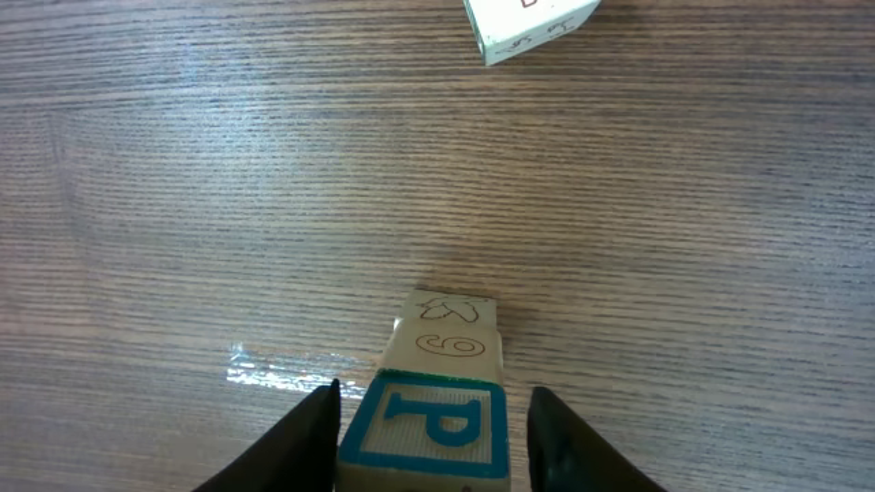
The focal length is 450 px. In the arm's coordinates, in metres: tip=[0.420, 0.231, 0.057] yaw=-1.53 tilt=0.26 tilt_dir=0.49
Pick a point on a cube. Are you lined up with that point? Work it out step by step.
Cube: pixel (424, 444)
Where the gripper would land: (432, 407)
Gap right in the image ~ 0.000 m
Gap up in the image ~ 0.002 m
Image right, in the arm's axes = (cos(yaw), sin(yaw)) = (cos(-1.53), sin(-1.53)) = (0.041, -0.999)
Image up, in the arm's axes = (-sin(yaw), cos(yaw)) = (0.999, 0.041)
Move = gap right * image right + gap up * image up = 0.000 * (0.041, -0.999) + 0.002 * (0.999, 0.041) = (0.002, 0.000) m
Target = tip + move = (0.420, 0.231) + (0.002, 0.000) = (0.422, 0.231) m
Length of the move = sqrt(0.002**2 + 0.000**2) = 0.002 m
Lined up (within 0.02 m)? 0.002 < 0.02, so yes
